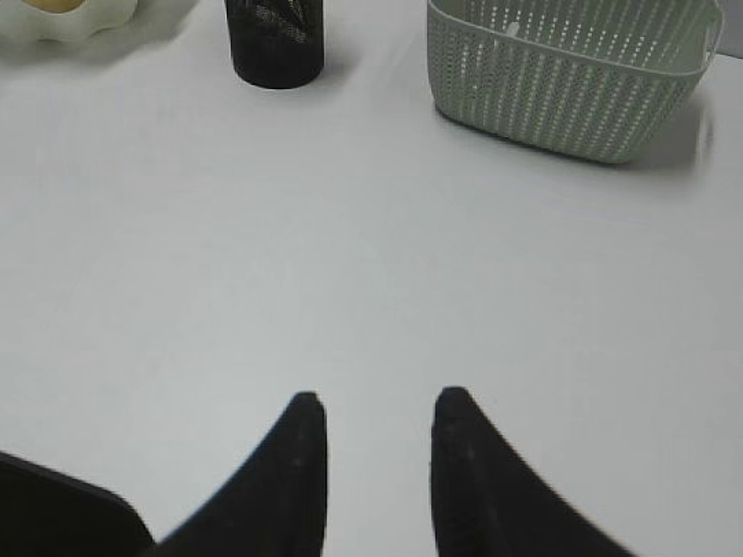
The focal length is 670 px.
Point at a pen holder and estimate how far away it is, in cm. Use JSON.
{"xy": [275, 41], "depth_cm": 52.1}
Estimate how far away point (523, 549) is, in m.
0.073
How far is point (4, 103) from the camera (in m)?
0.509
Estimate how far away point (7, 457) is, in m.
0.346
